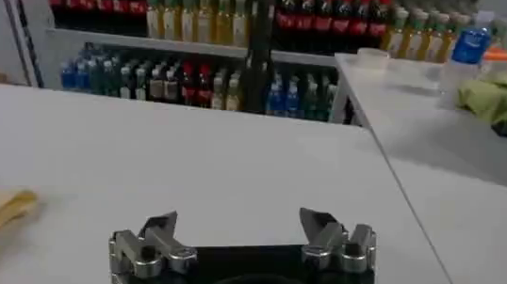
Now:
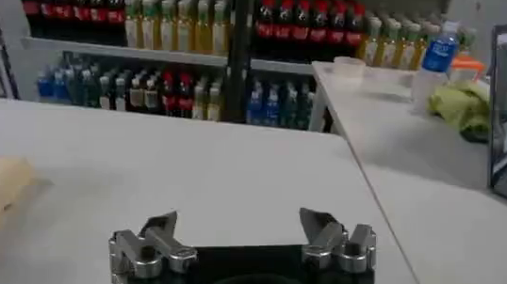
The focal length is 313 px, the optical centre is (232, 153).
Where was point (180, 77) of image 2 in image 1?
[200, 68]
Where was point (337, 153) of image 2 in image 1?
[361, 146]
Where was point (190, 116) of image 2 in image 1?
[209, 106]
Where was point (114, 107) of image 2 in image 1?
[134, 98]
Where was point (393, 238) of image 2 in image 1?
[420, 232]
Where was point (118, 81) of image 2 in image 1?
[138, 72]
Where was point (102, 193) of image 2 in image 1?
[129, 180]
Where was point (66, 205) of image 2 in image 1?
[95, 190]
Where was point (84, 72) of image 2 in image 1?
[105, 63]
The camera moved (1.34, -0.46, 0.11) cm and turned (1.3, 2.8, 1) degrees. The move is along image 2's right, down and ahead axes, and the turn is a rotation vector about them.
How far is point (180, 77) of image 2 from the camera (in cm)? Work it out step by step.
Same point in image 1: (200, 68)
Lens distortion: small
Corrected for the turn = (200, 68) rotated by (-1.3, -2.8, -1) degrees = (183, 76)
Shift in x = 183 − 180 = 3 px, too small to triangulate
Depth ≈ 139.0 cm
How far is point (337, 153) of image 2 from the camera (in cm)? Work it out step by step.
Same point in image 1: (361, 146)
Lens distortion: small
Corrected for the turn = (361, 146) rotated by (-1.3, -2.8, -1) degrees = (343, 151)
Shift in x = 343 − 337 = 6 px, too small to triangulate
Depth ≈ 56.5 cm
